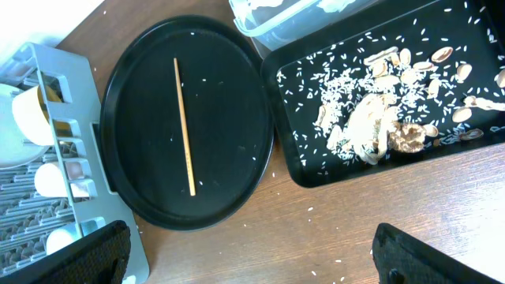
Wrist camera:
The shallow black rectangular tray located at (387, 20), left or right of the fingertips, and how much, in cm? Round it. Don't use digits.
Right: seventeen centimetres.

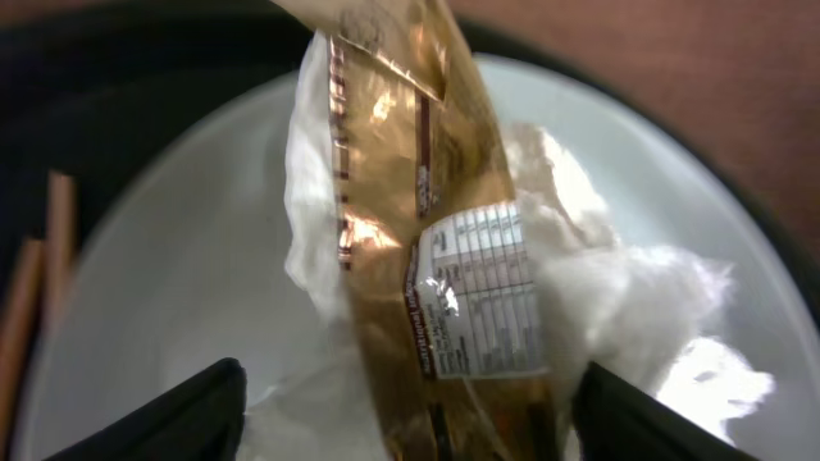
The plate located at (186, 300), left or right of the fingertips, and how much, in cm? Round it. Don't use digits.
Left: six centimetres.

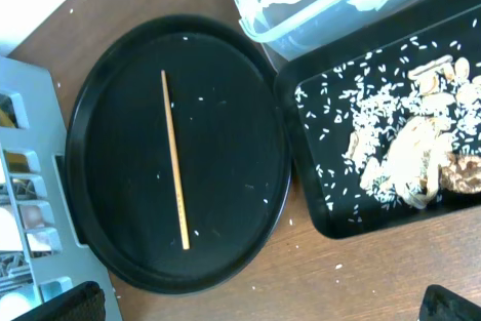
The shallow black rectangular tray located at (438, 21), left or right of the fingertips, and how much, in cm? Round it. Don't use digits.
Right: seventeen centimetres.

